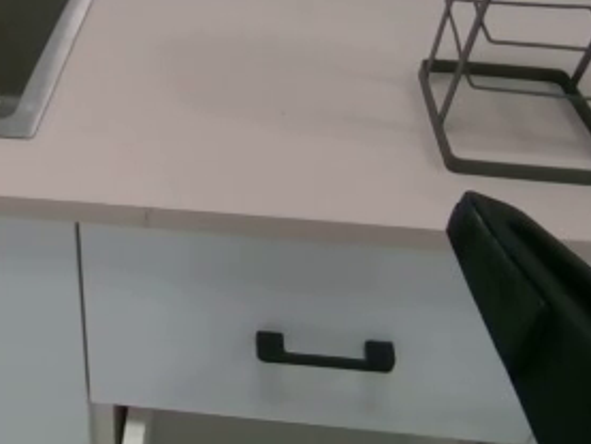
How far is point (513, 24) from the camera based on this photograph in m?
0.756

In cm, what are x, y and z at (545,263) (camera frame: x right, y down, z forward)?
(3.8, 0.7, 12.0)

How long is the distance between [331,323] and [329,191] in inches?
4.34

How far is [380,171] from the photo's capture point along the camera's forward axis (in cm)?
50.1

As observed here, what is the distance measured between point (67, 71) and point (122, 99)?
66mm

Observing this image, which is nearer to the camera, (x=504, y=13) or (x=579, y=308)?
(x=579, y=308)

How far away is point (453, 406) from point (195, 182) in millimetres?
294

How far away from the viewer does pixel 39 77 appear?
540 millimetres

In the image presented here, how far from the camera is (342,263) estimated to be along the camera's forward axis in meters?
0.491

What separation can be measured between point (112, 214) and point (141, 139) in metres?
0.082

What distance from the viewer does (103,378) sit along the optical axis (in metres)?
0.555

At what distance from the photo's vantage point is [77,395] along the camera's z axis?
56.5cm

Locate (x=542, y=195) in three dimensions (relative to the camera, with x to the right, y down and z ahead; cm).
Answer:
(15.8, -1.6, 50.8)

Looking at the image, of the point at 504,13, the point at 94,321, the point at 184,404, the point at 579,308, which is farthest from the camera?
the point at 504,13

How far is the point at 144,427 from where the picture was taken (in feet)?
1.994

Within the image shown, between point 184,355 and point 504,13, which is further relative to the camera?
point 504,13

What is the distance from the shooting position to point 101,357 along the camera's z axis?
538 millimetres

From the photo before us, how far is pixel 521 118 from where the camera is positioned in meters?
0.582

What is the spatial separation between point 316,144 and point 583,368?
423 millimetres

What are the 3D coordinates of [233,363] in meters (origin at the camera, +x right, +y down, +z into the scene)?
(-0.049, 0.113, 0.550)

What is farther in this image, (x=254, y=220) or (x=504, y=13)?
(x=504, y=13)

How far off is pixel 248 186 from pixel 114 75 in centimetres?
18.2

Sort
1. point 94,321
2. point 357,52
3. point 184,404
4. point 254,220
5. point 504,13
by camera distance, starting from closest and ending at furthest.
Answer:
1. point 254,220
2. point 94,321
3. point 184,404
4. point 357,52
5. point 504,13
